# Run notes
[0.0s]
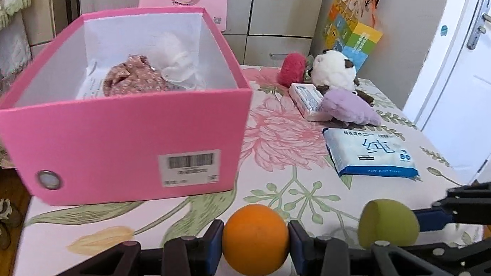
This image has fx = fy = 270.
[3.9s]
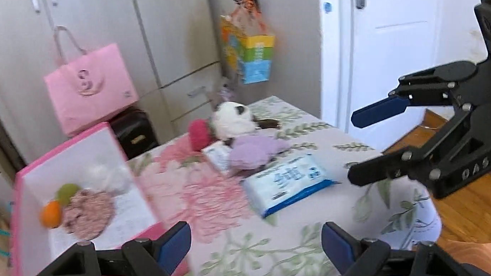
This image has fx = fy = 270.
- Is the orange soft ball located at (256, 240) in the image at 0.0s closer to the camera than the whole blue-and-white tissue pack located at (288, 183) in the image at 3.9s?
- yes
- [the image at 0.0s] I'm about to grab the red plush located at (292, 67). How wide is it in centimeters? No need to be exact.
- about 4 centimetres
